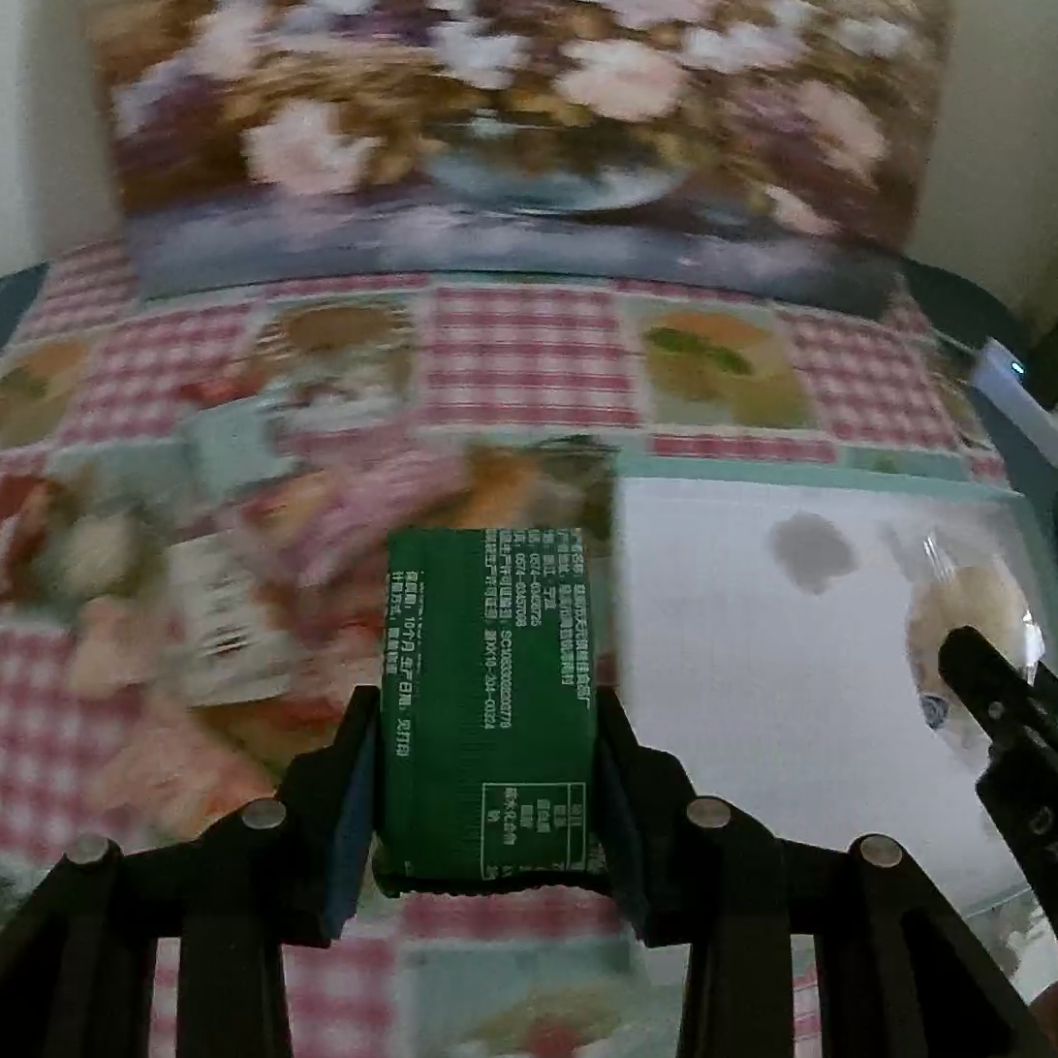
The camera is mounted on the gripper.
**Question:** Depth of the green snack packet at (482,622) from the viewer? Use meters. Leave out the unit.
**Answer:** 0.110

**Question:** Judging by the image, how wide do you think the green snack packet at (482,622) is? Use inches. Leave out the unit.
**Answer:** 1.5

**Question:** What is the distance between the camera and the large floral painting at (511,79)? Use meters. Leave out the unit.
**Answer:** 0.276

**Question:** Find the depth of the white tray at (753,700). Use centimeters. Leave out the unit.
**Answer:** 24.1

